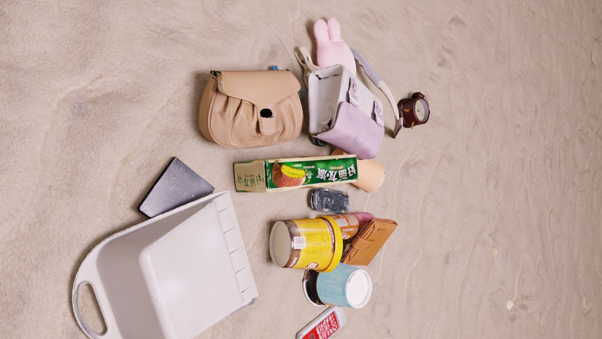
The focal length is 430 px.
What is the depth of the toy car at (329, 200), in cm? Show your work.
Edge pixels: (310, 199), (349, 202)
True size ≈ 9.0 cm
Apparent size = sqrt((349 - 310)^2 + (202 - 199)^2) = 39 px
Depth = focal length * true size / apparent size = 430 * 9.0 / 39 = 99.2 cm
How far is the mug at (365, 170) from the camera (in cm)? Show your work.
Edge pixels: (330, 154), (384, 173)
True size ≈ 13.5 cm
Apparent size = sqrt((384 - 330)^2 + (173 - 154)^2) = 57 px
Depth = focal length * true size / apparent size = 430 * 13.5 / 57 = 101.8 cm
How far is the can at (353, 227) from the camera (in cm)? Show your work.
Edge pixels: (330, 216), (371, 213)
True size ≈ 9.5 cm
Apparent size = sqrt((371 - 330)^2 + (216 - 213)^2) = 41 px
Depth = focal length * true size / apparent size = 430 * 9.5 / 41 = 99.6 cm
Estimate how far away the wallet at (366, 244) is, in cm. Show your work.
Edge pixels: (385, 219), (349, 265)
True size ≈ 13.6 cm
Apparent size = sqrt((385 - 349)^2 + (265 - 219)^2) = 58 px
Depth = focal length * true size / apparent size = 430 * 13.6 / 58 = 100.8 cm
